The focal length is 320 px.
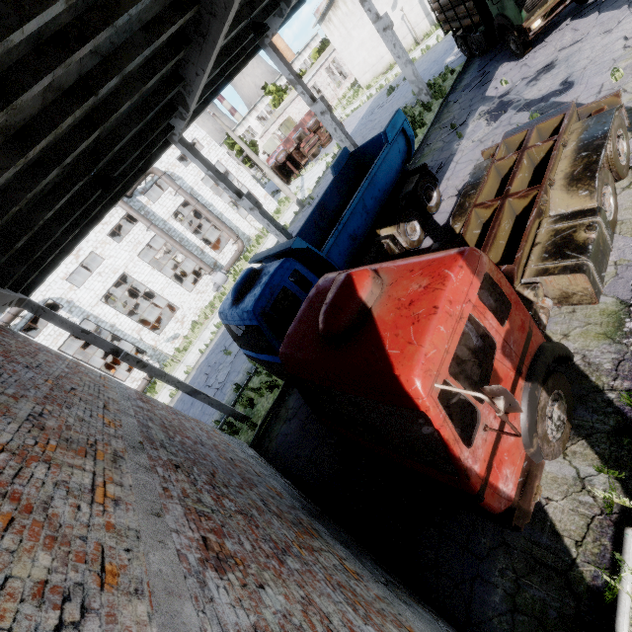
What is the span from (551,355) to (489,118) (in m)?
12.2

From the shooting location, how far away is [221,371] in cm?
1675

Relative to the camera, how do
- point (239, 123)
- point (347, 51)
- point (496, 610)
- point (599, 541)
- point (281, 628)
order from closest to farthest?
1. point (281, 628)
2. point (599, 541)
3. point (496, 610)
4. point (347, 51)
5. point (239, 123)

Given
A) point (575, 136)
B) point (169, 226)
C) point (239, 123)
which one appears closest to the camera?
point (575, 136)

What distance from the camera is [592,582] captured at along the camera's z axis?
3.85 meters

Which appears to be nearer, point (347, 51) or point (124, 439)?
point (124, 439)

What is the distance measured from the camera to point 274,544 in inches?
152

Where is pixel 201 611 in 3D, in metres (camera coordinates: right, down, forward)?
(-0.76, 1.98, 2.12)

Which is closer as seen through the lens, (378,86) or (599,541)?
(599,541)

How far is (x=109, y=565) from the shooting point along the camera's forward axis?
2.06 metres

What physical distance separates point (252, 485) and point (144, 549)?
3.87m

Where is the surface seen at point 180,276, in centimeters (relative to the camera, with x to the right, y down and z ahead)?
(-1934, -555, 4500)

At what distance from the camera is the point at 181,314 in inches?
1099

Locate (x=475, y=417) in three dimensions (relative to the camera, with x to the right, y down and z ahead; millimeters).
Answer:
(2056, 1305, 4074)

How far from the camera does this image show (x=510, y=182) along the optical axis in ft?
21.8

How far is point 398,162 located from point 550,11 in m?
8.23

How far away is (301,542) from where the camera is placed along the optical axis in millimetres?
4461

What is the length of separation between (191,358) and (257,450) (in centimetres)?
1400

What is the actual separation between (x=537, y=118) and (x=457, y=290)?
6.93m

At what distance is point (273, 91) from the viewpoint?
59.2 metres

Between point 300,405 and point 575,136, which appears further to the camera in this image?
point 300,405

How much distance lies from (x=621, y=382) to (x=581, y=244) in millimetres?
2176

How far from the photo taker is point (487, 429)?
10.8ft
